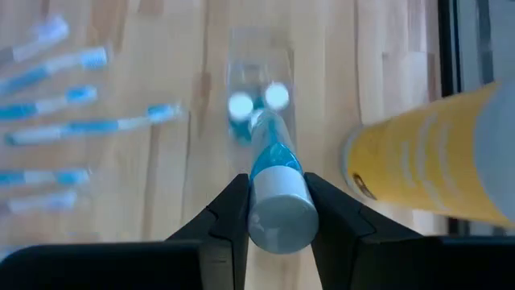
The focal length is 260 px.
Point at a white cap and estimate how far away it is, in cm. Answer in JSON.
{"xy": [240, 100], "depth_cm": 27.1}
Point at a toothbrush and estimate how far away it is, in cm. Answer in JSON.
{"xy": [47, 134], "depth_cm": 29.0}
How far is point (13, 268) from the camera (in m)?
0.03
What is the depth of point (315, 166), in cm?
34.1
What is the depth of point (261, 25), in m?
0.35
